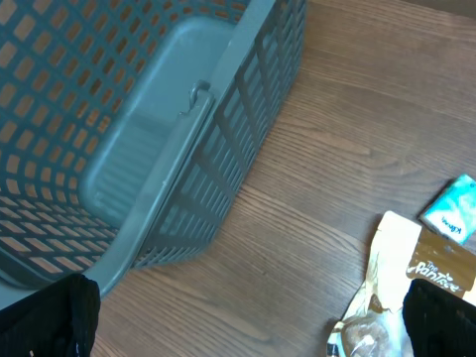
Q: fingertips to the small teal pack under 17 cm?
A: nope
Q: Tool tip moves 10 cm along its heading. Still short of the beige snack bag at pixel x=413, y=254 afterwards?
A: yep
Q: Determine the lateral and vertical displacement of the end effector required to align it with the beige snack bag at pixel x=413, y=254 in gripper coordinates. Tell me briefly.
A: Go 18.5 cm right and 16.1 cm down.
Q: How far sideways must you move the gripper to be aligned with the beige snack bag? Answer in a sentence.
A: The left/right gap between the gripper fingers and the beige snack bag measures 18.5 cm right.
